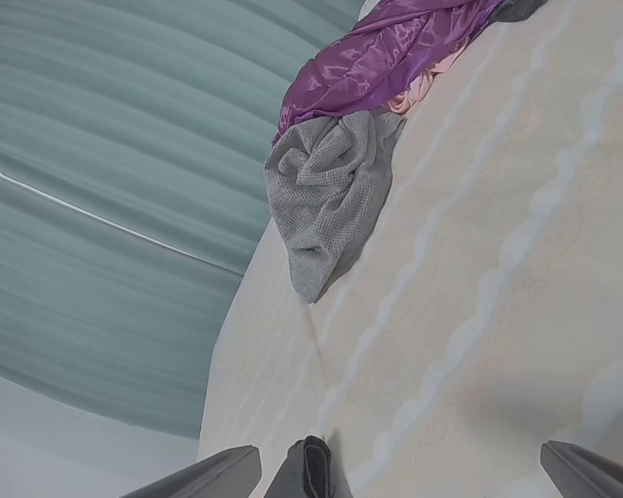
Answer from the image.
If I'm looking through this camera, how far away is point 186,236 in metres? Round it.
1.66
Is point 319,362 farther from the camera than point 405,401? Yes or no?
Yes
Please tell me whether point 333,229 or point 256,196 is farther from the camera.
point 256,196
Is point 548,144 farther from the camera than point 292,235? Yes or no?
No
